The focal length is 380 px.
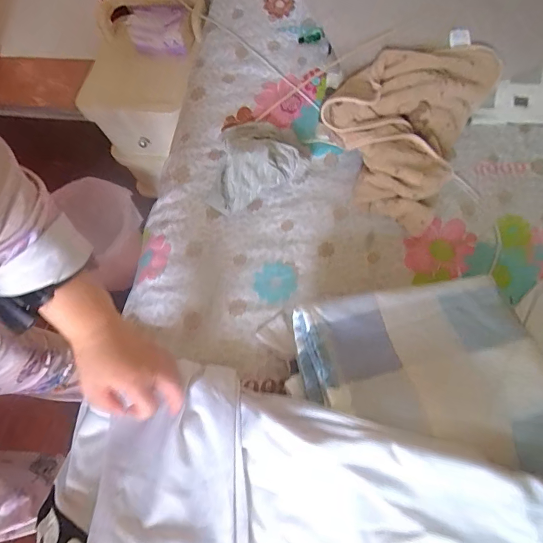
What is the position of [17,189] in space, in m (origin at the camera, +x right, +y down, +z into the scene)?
(-0.214, -0.069, 0.321)

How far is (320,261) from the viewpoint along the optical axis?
0.576 m

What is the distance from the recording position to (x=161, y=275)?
57.7cm

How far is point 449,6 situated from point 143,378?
1044mm

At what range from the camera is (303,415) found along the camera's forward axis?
15.65 inches

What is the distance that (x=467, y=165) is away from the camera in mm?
661

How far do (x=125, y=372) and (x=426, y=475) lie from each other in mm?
310

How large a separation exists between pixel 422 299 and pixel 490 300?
0.275 ft

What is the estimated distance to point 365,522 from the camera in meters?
0.362

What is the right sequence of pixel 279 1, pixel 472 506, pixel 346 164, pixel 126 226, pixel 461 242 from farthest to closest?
1. pixel 126 226
2. pixel 279 1
3. pixel 346 164
4. pixel 461 242
5. pixel 472 506

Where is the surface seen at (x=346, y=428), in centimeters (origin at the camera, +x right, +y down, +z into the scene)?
(7.4, 15.4, 37.2)

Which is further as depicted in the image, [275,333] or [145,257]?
[145,257]

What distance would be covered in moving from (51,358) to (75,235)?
409 millimetres

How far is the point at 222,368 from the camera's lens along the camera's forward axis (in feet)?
1.621

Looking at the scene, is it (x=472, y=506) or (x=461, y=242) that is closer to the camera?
(x=472, y=506)

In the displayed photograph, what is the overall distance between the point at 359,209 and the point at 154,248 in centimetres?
33.0

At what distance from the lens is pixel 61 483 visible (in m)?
0.483

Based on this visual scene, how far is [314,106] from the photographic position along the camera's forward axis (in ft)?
2.294

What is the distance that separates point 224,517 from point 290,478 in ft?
0.282

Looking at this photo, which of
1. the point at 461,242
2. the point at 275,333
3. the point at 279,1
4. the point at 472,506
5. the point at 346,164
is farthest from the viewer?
the point at 279,1

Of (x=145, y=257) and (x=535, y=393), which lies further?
(x=145, y=257)

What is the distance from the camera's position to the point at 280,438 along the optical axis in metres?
0.397

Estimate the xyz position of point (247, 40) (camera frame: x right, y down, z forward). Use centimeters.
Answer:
(-4.7, -45.8, 75.4)
